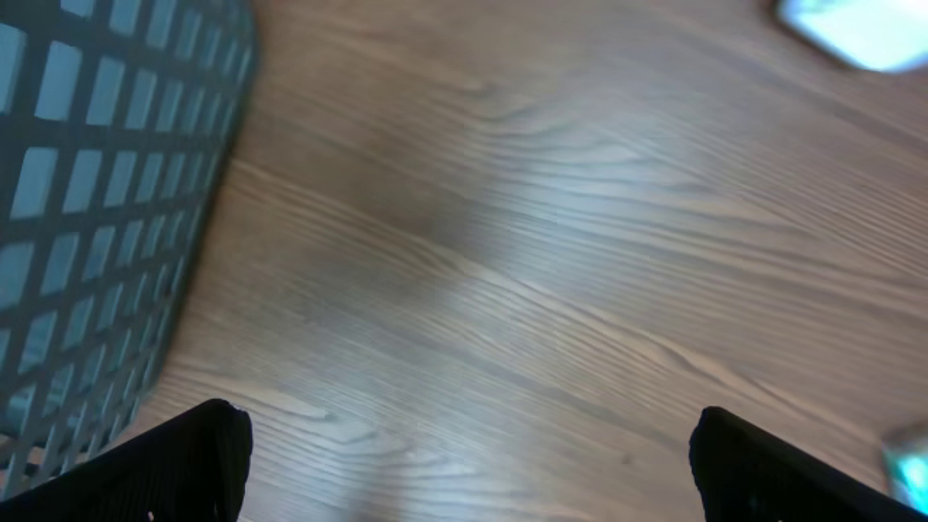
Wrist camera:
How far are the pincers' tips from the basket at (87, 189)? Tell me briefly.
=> Measured at the fingertips, my distance to the basket at (87, 189) is 19.2 cm.
